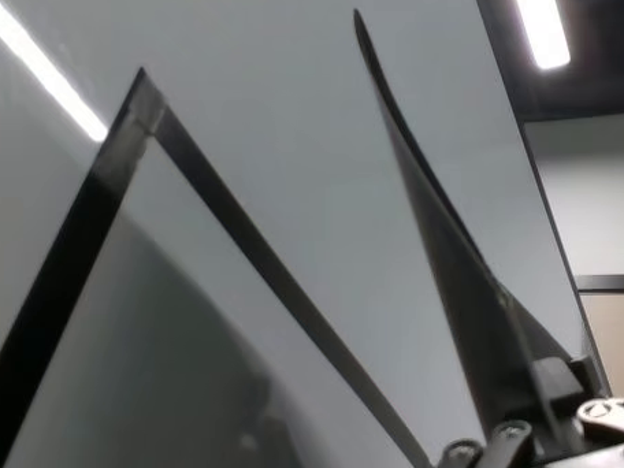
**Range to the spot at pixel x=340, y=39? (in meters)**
Roughly 0.423m.

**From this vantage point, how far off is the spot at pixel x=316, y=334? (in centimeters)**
Around 36.8cm.

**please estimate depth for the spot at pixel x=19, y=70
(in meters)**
Roughly 0.228m from the viewpoint.

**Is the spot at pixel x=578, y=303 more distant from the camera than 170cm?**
no

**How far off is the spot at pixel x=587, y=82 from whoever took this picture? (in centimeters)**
It's 250.9cm away.

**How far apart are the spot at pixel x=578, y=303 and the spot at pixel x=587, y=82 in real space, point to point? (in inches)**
Around 63.1in, point to point.

